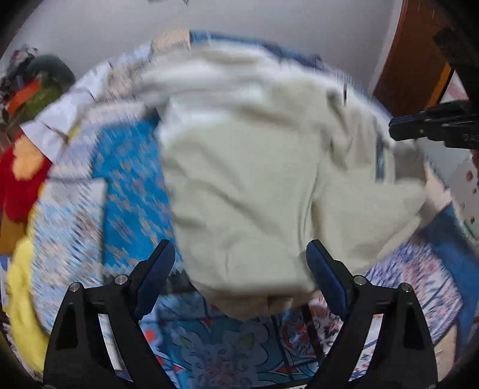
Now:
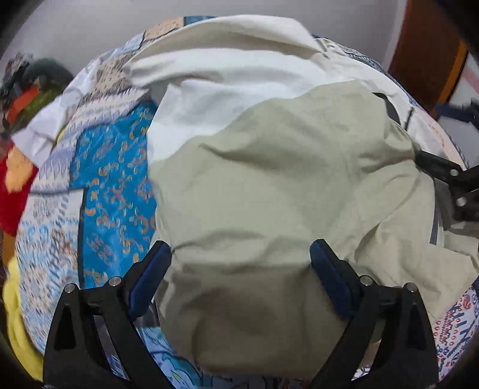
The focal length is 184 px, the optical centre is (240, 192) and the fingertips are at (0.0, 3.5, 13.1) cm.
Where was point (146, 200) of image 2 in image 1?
[164, 190]
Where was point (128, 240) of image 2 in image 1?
[147, 222]
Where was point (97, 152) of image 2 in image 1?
[117, 147]
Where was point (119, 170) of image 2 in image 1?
[139, 165]
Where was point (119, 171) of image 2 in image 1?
[139, 165]
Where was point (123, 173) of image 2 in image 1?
[143, 167]
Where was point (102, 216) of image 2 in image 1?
[123, 201]
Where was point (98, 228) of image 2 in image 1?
[119, 211]
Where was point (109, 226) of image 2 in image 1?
[130, 210]
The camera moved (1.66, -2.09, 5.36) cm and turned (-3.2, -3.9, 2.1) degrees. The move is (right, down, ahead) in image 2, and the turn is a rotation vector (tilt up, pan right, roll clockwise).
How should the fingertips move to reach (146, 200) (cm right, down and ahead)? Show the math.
Match in image 1: (164, 190)
Lens distortion: too large to triangulate
Depth by eye ~ 17.8 cm
Right of the camera ~ -10.1 cm
Down from the camera ~ 0.8 cm
From the fingertips = (right, down, depth) - fingertips = (-10.1, 0.8, 17.8) - (0.0, 3.5, 13.1) = (-10.1, -2.7, 4.7) cm
If I closed now, would that point be between the fingertips? no
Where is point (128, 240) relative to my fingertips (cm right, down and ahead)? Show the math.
Match in image 1: (147, 222)
Lens distortion: too large to triangulate
Depth by eye ~ 15.9 cm
Right of the camera ~ -11.6 cm
Down from the camera ~ 4.9 cm
From the fingertips = (right, down, depth) - fingertips = (-11.6, 4.9, 15.9) - (0.0, 3.5, 13.1) = (-11.6, 1.4, 2.8) cm
If I closed now, would that point be between the fingertips? no
